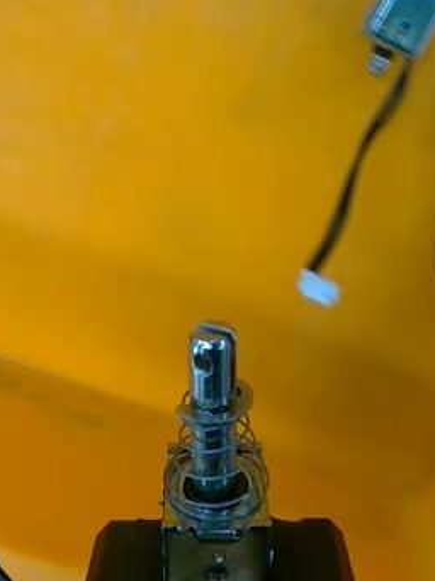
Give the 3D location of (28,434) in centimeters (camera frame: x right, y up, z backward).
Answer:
(-6.1, -4.6, -22.1)

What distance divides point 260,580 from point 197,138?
0.417ft

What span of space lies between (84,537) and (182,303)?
0.07 metres

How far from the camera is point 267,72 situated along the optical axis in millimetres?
179

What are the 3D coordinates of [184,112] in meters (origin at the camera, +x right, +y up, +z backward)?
(-0.009, 0.051, -0.187)

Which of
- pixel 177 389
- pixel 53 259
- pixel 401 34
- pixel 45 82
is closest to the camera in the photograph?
pixel 401 34

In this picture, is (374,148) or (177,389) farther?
(177,389)

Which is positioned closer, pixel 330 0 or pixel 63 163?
pixel 330 0

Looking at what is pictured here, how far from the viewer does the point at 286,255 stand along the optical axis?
209mm

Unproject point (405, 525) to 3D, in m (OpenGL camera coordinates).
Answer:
(0.068, -0.085, -0.249)

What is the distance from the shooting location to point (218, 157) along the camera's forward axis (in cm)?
19.3

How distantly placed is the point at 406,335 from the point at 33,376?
0.13 meters

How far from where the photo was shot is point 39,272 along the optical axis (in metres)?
0.22

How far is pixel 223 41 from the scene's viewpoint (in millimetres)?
176

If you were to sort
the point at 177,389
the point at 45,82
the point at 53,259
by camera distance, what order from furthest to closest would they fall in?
the point at 177,389, the point at 53,259, the point at 45,82

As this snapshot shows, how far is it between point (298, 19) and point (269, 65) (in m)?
0.01

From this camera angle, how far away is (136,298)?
0.22 meters

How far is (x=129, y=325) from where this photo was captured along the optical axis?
226 millimetres

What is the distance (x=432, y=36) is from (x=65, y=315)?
143 mm

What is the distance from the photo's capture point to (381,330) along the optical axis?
222 mm

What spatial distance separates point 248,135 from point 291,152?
0.044ft

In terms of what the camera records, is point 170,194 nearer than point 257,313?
Yes

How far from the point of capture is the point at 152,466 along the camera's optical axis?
0.23 m
